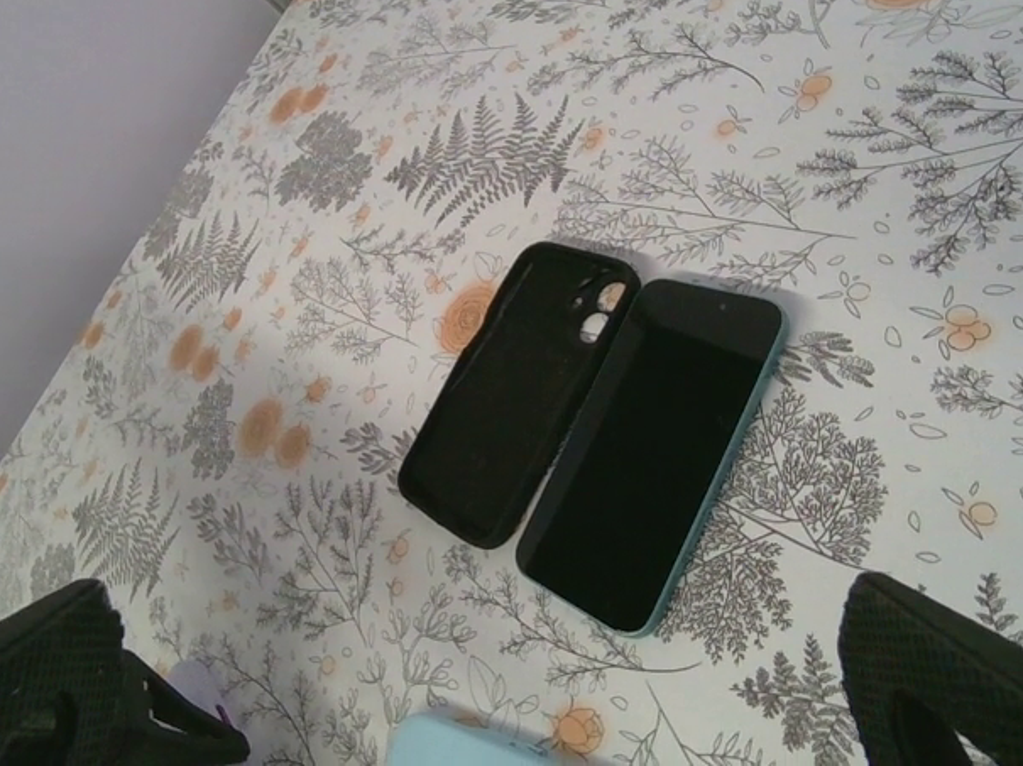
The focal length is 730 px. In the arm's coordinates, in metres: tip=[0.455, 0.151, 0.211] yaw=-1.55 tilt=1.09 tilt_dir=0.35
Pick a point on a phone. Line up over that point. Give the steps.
Phone: at (670, 406)
Where the gripper would land: (817, 738)
Offset right in the image ≈ -0.027 m
Offset up in the image ≈ 0.126 m
Image right, in the arm's axes = (cos(yaw), sin(yaw)) = (cos(-1.55), sin(-1.55)) = (0.021, -1.000)
Image up, in the arm's axes = (-sin(yaw), cos(yaw)) = (1.000, 0.021)
Move = offset right · image right + offset up · image up = -0.027 · (0.021, -1.000) + 0.126 · (1.000, 0.021) = (0.125, 0.030) m
Target = tip + move = (0.455, 0.151) + (0.125, 0.030) = (0.580, 0.181) m
Distance to move = √(0.125² + 0.030²) = 0.129 m
Lined up before moving (within 0.02 m)? 0.129 ≥ 0.02, so no
